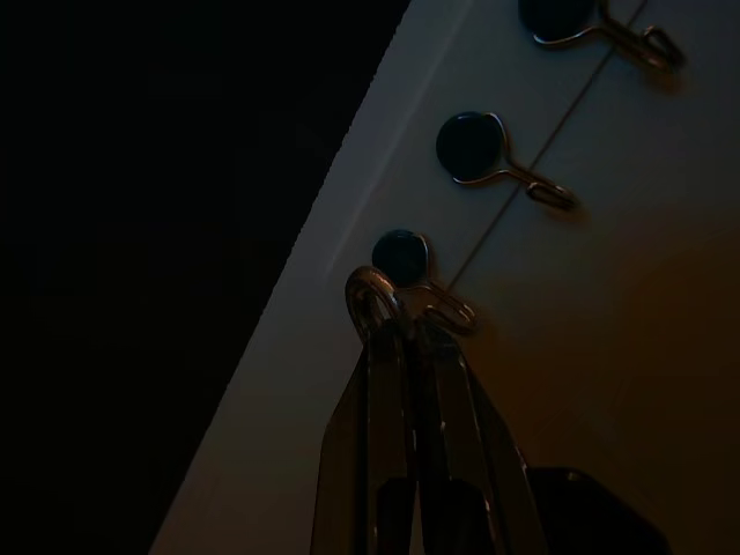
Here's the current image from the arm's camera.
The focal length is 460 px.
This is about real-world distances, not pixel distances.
Based on this photo, what's the distance between point (x=157, y=257) and point (x=478, y=316)? No need to be exact. Answer: Going straight from point (x=157, y=257) to point (x=478, y=316) covers 15 centimeters.
Work out which of point (x=472, y=214) and point (x=236, y=436) is closer to the camera. Answer: Depth-wise, of point (x=472, y=214) and point (x=236, y=436), the nearer is point (x=472, y=214).
How far from point (x=570, y=28) is point (x=236, y=436)? No need to be exact. Answer: The actual distance between point (x=236, y=436) and point (x=570, y=28) is close to 20 centimeters.
What's the camera's distance to point (x=636, y=101)? No need to be exact. Answer: Looking through the camera, point (x=636, y=101) is about 12 centimeters away.
Give me the range from the camera to point (x=478, y=316). No need to be exact. Answer: The estimated depth of point (x=478, y=316) from the camera is 15 centimeters.
the depth at point (x=592, y=21)? No need to be exact. Answer: The distance from the camera to point (x=592, y=21) comes out to 12 centimeters.
I'm trying to tell which is farther from the camera, point (x=570, y=28) or point (x=157, y=257). Answer: Depth comparison of point (x=570, y=28) and point (x=157, y=257): the farther is point (x=157, y=257).
From point (x=472, y=214), how far is point (x=636, y=101)? No need to be exact. Answer: The Euclidean distance from point (x=472, y=214) to point (x=636, y=101) measures 5 centimeters.
